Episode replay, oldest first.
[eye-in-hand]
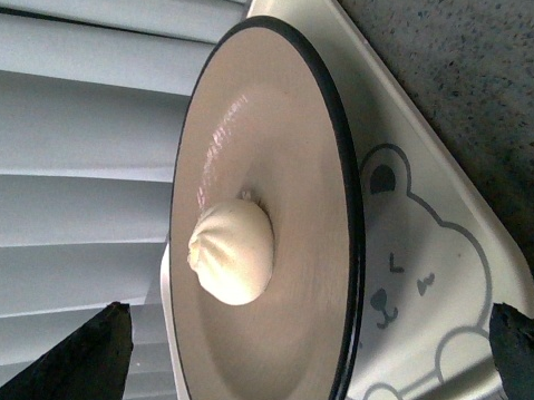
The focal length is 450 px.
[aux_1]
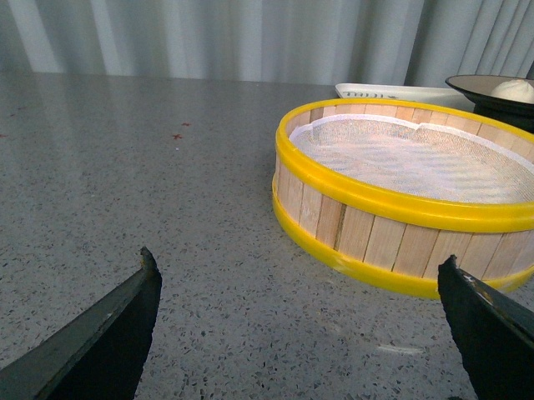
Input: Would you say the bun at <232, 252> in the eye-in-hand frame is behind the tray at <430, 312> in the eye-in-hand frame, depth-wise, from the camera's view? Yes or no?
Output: Yes
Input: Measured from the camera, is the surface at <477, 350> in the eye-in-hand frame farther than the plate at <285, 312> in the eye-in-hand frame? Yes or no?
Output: No
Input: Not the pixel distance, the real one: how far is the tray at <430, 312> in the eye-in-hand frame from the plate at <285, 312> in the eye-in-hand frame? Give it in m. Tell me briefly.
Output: Roughly 0.076 meters.
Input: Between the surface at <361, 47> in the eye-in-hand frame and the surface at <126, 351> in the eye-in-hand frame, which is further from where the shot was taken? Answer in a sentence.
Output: The surface at <361, 47> in the eye-in-hand frame sits farther back.
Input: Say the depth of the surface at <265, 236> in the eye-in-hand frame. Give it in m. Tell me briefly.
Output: I'd say 0.224 meters.
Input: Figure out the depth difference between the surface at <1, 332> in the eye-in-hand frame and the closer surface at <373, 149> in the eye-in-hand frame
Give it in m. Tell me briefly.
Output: Approximately 0.434 meters.
